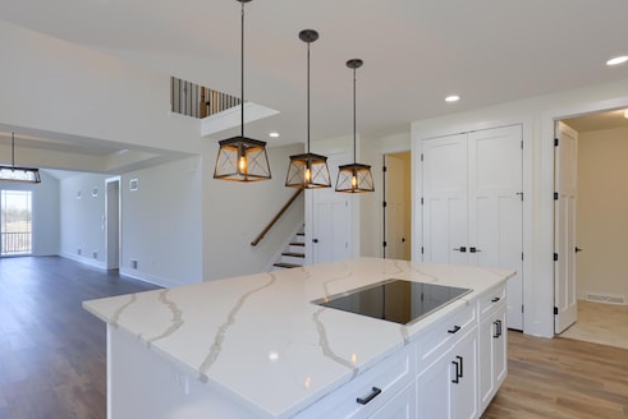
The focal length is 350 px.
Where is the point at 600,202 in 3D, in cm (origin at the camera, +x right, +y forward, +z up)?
(430, 519, 10)

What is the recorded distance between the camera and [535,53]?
276 cm

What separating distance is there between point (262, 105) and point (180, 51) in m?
1.39

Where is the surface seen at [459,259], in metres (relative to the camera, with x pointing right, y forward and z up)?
(1.79, 4.22, -0.62)

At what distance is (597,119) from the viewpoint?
181 inches

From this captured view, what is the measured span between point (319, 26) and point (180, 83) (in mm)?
3987

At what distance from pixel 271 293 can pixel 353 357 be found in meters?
0.96

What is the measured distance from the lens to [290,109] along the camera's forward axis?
13.4 feet

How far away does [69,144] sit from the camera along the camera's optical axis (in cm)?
646

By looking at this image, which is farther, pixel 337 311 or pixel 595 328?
pixel 595 328

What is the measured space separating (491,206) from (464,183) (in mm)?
411

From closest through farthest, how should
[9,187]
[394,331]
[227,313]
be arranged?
1. [394,331]
2. [227,313]
3. [9,187]

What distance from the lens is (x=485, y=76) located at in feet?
10.5

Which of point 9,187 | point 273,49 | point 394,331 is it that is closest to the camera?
point 394,331

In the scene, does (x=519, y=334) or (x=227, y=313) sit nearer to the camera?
(x=227, y=313)

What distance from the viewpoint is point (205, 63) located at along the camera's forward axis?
2863 millimetres

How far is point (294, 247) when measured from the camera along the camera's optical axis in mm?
6927

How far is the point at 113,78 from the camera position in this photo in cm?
454

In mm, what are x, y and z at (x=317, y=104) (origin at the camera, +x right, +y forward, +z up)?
(42, 3884, 1174)

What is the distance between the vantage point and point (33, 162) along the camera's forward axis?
6.55 metres

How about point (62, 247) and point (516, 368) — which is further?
point (62, 247)

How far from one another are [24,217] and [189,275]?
893cm

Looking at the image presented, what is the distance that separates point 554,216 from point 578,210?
2.36 m
